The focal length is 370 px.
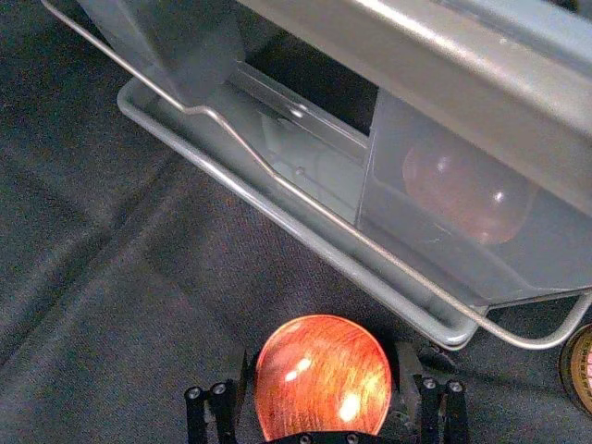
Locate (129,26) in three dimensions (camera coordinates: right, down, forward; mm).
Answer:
(-60, -72, 131)

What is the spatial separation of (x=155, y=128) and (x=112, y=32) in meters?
0.059

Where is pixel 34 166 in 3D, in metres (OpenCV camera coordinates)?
(-0.165, -0.035, 0.228)

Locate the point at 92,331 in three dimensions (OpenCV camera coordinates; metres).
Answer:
(-0.110, 0.059, 0.196)

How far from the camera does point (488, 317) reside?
18.2 cm

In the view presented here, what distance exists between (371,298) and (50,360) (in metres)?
0.175

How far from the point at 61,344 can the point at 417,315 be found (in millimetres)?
187

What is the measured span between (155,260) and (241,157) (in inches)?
2.97

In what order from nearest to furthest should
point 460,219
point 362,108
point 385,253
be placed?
point 460,219 < point 385,253 < point 362,108

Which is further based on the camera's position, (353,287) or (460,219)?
(353,287)

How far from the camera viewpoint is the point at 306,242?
7.21 inches

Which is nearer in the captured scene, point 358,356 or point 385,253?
point 385,253

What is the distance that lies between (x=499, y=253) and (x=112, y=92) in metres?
0.248

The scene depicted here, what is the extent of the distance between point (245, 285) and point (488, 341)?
12.6cm

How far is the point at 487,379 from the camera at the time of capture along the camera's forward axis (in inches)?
6.83

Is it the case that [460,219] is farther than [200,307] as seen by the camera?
No

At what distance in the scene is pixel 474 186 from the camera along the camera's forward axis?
7.5 centimetres

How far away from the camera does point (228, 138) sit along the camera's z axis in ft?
0.691

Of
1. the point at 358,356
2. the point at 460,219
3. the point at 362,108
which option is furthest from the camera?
the point at 362,108

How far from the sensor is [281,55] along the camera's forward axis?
0.233m

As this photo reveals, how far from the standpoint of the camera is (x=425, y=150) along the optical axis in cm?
7.7

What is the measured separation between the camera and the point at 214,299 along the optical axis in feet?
0.641

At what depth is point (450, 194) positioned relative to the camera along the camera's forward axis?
8.3 centimetres
